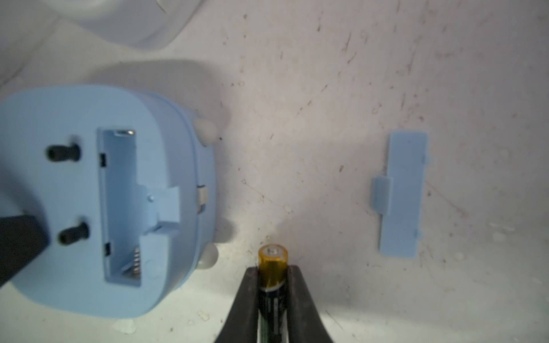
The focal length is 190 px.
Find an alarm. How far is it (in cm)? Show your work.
Pixel: (103, 193)
Edges: (108, 86), (108, 317)
Size in the image = 317 − 86 = 231 px
Actual size ≈ 8.6 cm
Depth = focal length × actual size / size in the image = 190 × 8.6 / 231 = 7.1 cm
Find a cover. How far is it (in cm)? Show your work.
Pixel: (400, 196)
Edges: (390, 256), (404, 130)
Size in the image = √((404 − 390)² + (256 − 130)²) = 127 px
Actual size ≈ 5.8 cm
Depth = focal length × actual size / size in the image = 190 × 5.8 / 127 = 8.7 cm
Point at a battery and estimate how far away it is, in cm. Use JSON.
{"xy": [272, 258], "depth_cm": 8.6}
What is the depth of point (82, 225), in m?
0.08
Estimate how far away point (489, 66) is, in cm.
8.4
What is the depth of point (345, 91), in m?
0.09
